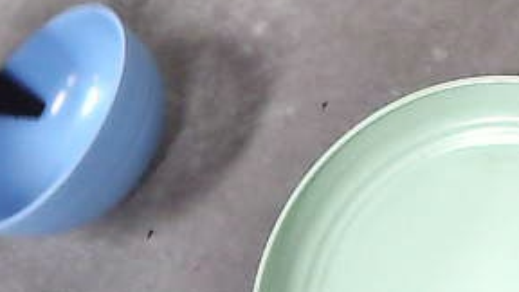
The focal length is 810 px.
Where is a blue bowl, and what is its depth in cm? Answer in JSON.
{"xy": [27, 175], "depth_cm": 48.3}
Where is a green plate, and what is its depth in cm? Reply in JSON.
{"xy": [476, 265], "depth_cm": 35.3}
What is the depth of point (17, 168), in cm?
48.1
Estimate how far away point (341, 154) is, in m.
0.376
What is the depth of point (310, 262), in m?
0.384
